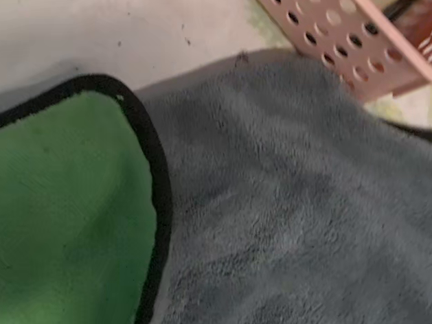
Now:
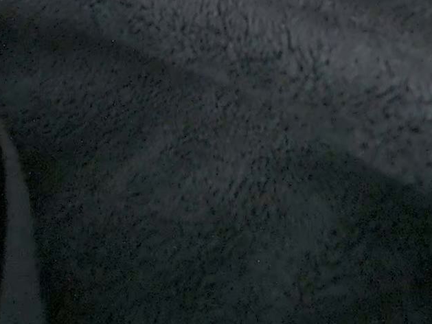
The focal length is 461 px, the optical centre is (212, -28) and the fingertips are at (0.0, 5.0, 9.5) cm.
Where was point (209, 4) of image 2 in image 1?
[263, 131]
